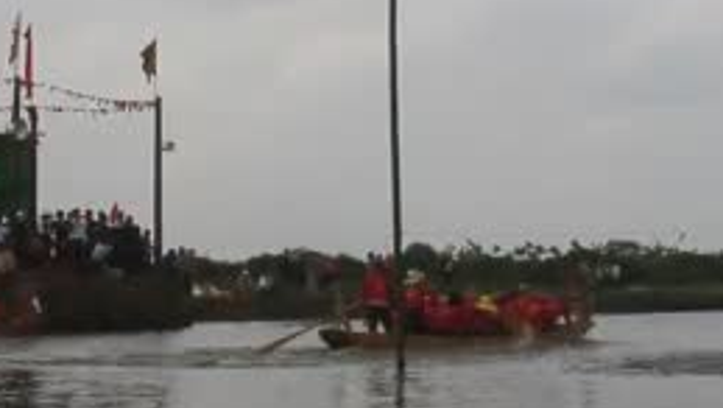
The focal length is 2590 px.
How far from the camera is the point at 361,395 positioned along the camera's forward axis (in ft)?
105

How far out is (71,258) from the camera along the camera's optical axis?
56989mm

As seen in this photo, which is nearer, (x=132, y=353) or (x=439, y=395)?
(x=439, y=395)

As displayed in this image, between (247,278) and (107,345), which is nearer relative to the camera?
(107,345)

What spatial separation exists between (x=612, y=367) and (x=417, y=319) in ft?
25.3

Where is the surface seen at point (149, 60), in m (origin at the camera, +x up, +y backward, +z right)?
(3.57, -64.41, -5.27)

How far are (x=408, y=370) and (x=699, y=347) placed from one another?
10421mm

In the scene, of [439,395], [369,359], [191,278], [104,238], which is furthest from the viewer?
[191,278]

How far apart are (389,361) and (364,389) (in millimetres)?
9726

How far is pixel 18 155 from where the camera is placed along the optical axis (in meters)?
60.9

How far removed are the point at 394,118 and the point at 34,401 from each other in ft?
24.4

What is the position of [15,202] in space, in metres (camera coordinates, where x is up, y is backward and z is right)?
(0.03, -61.39, -8.20)

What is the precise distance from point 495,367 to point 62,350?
9.91 meters

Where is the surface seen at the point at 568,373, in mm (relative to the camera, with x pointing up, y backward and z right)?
(-2512, -38449, 3072)

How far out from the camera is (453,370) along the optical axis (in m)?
39.6

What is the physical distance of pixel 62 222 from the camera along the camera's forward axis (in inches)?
2263

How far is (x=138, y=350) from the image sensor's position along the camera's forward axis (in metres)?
47.0

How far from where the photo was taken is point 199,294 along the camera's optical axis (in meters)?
73.0

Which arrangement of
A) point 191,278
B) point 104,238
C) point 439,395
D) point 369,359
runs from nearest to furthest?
point 439,395 < point 369,359 < point 104,238 < point 191,278

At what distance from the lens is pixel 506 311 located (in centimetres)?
4961

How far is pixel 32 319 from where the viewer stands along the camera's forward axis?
54.3 m

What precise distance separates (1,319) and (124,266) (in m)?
5.75

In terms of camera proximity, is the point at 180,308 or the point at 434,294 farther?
the point at 180,308
